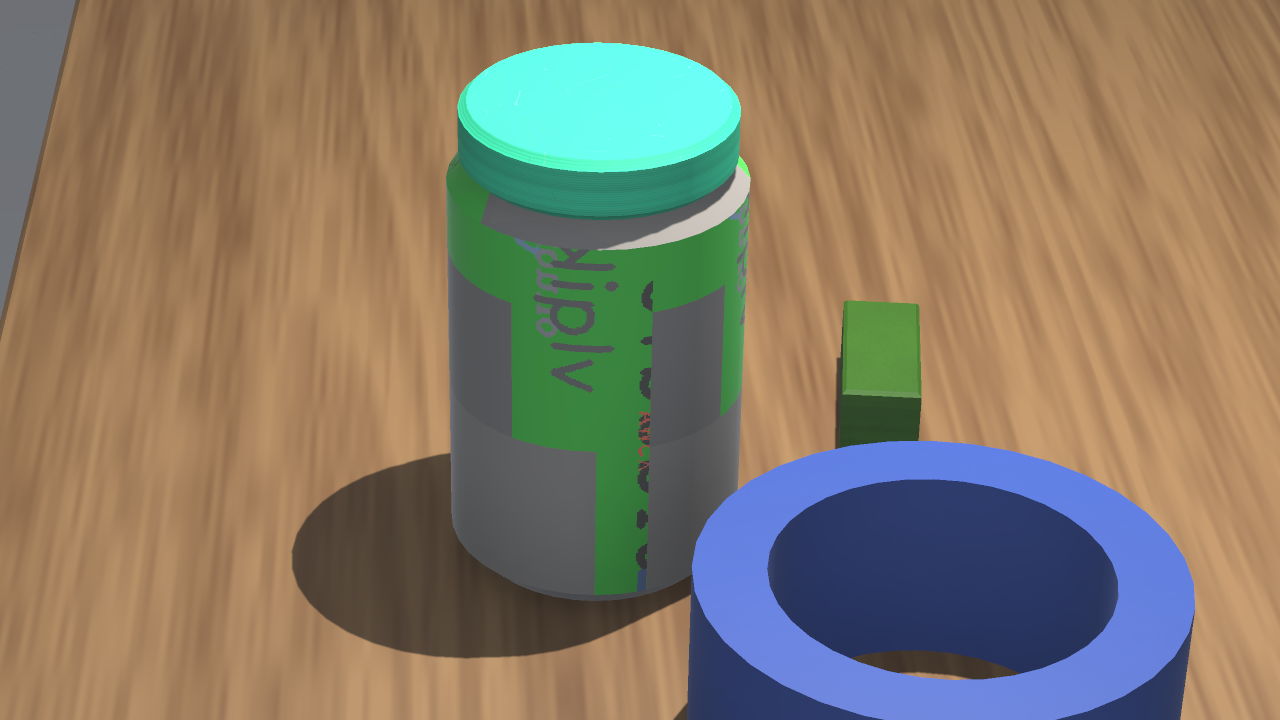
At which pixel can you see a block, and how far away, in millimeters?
(879, 373), 796 millimeters

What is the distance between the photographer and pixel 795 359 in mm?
841

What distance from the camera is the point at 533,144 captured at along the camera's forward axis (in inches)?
26.98

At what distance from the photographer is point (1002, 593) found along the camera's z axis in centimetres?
71.2

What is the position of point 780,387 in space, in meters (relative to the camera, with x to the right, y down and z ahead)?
(0.038, 0.007, 0.828)

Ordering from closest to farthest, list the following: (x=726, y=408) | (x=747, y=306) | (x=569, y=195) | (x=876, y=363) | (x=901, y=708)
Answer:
(x=901, y=708)
(x=569, y=195)
(x=726, y=408)
(x=876, y=363)
(x=747, y=306)

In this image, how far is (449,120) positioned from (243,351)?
151 mm

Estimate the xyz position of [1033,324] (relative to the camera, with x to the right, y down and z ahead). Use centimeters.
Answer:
(11.0, -1.0, 86.0)

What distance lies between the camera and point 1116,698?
24.90 inches

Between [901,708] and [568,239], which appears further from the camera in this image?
[568,239]

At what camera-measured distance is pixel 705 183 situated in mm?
692

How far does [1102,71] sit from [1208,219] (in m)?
0.102

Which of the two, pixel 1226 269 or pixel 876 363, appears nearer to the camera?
pixel 876 363

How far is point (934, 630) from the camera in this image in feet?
2.374

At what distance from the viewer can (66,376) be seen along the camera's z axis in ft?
2.712

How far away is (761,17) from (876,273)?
0.579 ft

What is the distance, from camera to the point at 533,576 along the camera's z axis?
73.4 cm

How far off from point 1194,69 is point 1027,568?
34.3cm
